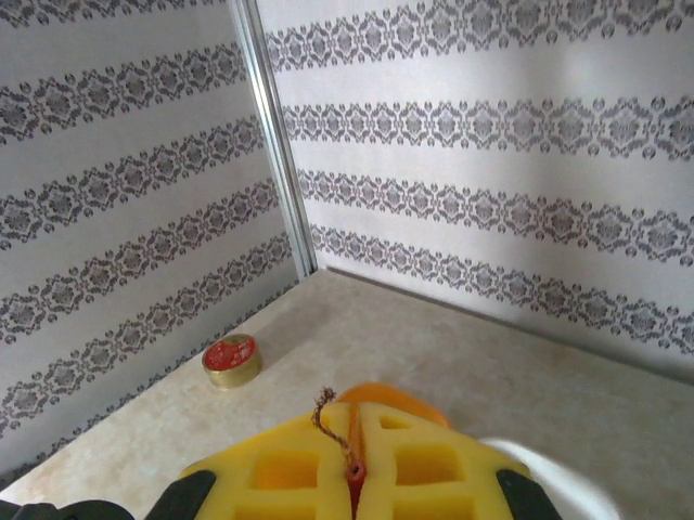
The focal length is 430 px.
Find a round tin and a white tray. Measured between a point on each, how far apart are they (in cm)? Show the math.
Round tin: at (232, 362), depth ≈ 71.7 cm
White tray: at (577, 498), depth ≈ 44.1 cm
Gap across the image ≈ 44.1 cm
Depth gap = 71.7 − 44.1 = 27.6 cm
Total distance = √(gap across the image² + depth gap²) = √(44.1² + 27.6²) = 52.0 cm
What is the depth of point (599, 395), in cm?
58.1
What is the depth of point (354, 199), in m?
0.865
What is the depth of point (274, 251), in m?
0.990
